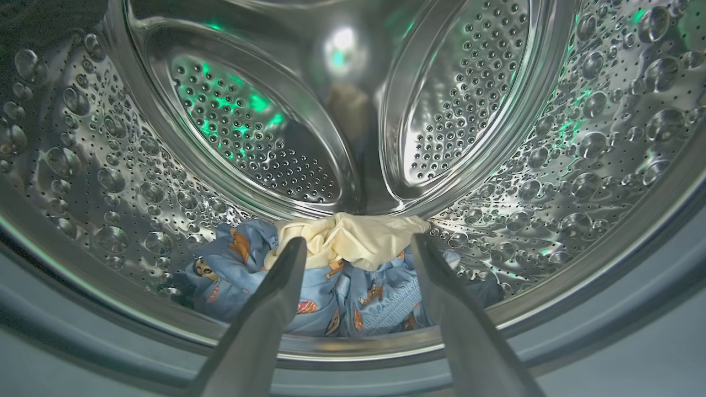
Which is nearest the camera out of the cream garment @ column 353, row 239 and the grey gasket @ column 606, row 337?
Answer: the grey gasket
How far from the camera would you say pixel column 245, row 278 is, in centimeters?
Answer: 21.0 centimeters
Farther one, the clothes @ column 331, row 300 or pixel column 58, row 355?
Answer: the clothes @ column 331, row 300
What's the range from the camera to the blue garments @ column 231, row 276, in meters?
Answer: 0.212 meters
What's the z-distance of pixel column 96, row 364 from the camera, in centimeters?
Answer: 11.0 centimeters
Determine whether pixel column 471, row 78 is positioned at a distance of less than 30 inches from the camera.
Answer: yes
